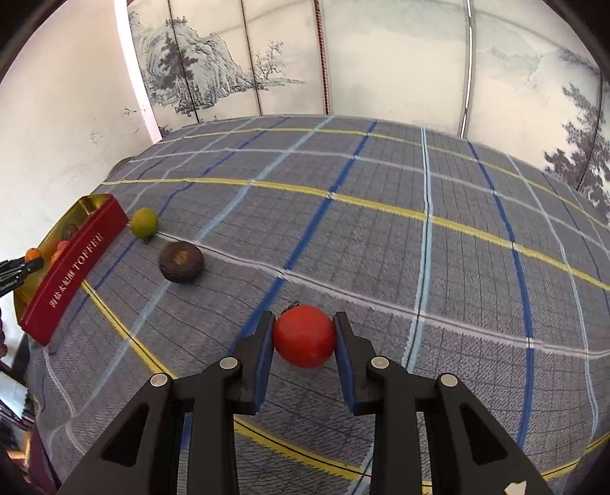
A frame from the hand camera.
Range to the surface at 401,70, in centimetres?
51.5cm.
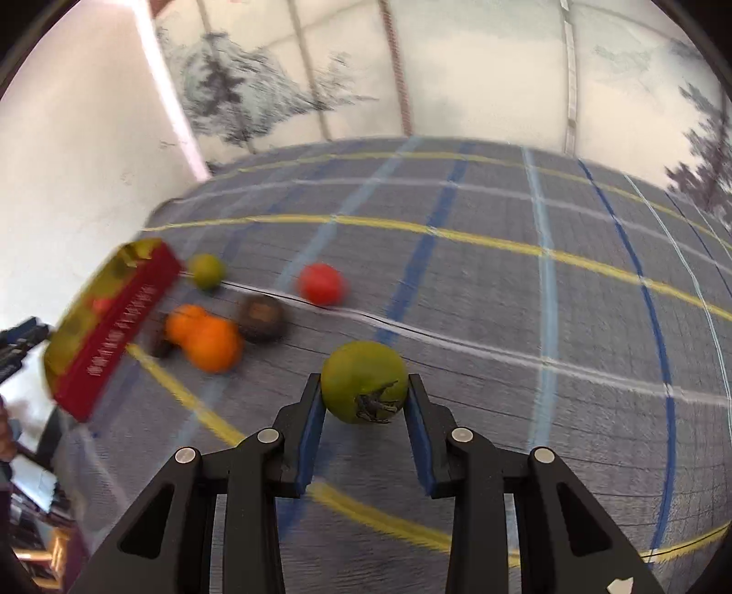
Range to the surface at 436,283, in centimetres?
19.6cm.
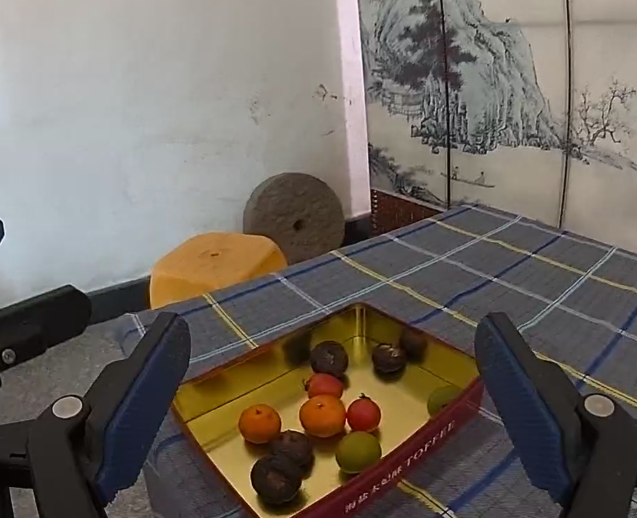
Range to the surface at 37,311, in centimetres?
11.9cm.
